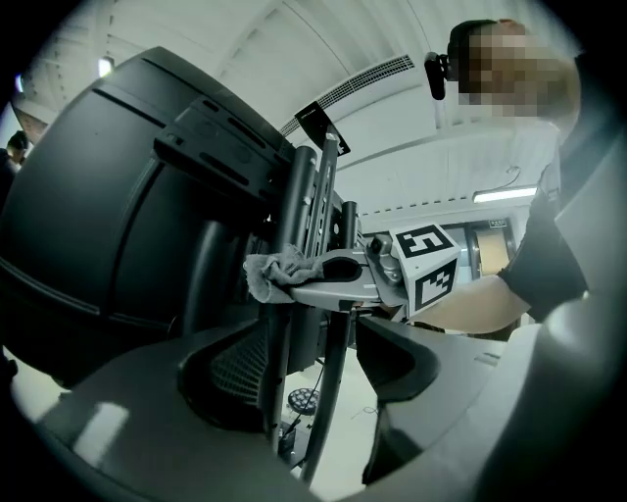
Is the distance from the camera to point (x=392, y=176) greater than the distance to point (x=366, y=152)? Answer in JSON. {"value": true}
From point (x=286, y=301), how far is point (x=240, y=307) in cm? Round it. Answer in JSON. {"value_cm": 13}
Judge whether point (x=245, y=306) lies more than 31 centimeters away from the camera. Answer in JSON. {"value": false}
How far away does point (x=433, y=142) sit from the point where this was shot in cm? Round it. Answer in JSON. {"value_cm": 111}
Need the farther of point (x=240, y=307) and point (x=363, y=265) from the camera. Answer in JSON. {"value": "point (x=240, y=307)"}
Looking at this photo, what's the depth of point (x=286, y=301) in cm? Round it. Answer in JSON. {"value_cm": 17}
